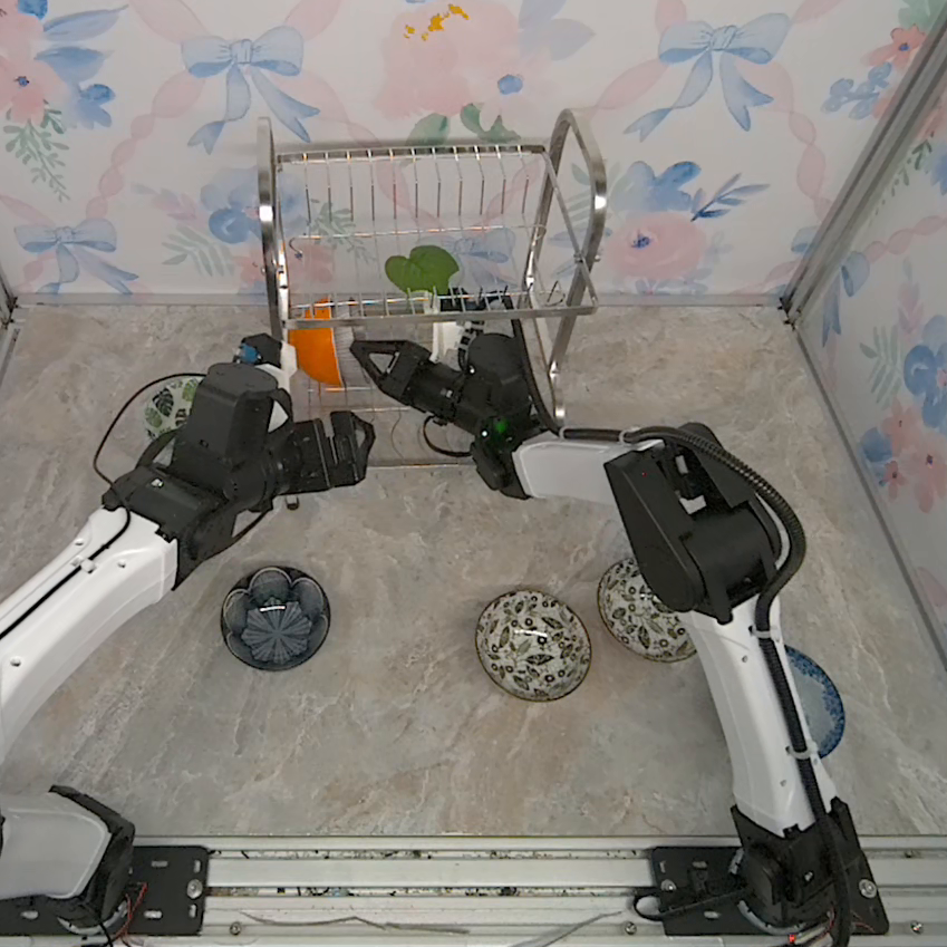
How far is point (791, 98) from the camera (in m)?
1.024
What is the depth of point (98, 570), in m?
0.530
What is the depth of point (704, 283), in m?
1.259
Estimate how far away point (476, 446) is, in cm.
87.8
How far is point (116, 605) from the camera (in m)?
0.535
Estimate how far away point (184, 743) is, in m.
0.842
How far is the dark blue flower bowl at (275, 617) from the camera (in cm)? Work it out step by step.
Actual size ≈ 11.4 cm
Edges: (221, 617), (329, 617)
Size in pixels = 329 − 221 = 108 px
Focal length ≈ 830 px
Distance from the camera = focal length × actual size ÷ size in pixels = 830 × 11.4 ÷ 108 = 87.6 cm
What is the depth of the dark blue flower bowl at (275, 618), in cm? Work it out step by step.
Actual size ≈ 11.1 cm
Edges: (275, 563), (275, 672)
Size in pixels = 672 − 563 = 109 px
Distance from the camera = focal length × actual size ÷ size in pixels = 830 × 11.1 ÷ 109 = 84.5 cm
